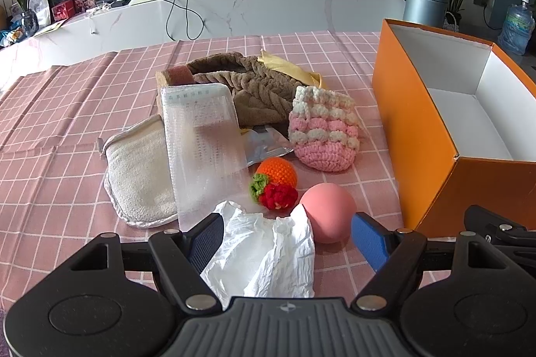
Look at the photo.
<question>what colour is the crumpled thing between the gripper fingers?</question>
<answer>white</answer>
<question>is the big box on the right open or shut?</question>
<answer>It's open at the top.</answer>
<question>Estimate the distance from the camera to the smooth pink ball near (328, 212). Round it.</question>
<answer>around 9in</answer>
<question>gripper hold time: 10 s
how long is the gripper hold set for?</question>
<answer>The gripper hold is set for 10 s.</answer>
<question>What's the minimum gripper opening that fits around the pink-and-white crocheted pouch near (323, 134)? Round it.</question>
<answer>around 3in</answer>
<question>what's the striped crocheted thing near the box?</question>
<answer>It looks like a small crocheted pouch.</answer>
